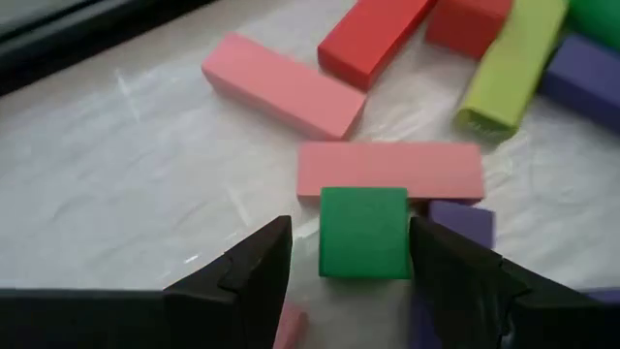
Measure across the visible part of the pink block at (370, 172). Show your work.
Real span ≈ 7.0 cm
Edge pixels: (296, 172), (481, 172)
Span in the image = 481 - 296 = 185 px
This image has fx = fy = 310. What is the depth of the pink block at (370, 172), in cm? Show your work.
Distance from the camera = focal length * real span / span in the image = 310 * 7.0 / 185 = 11.7 cm
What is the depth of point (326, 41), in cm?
14.0
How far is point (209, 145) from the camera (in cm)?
14.4
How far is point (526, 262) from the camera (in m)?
0.122
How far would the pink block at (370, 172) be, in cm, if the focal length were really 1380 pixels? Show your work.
Distance from the camera = focal length * real span / span in the image = 1380 * 7.0 / 185 = 52.2 cm
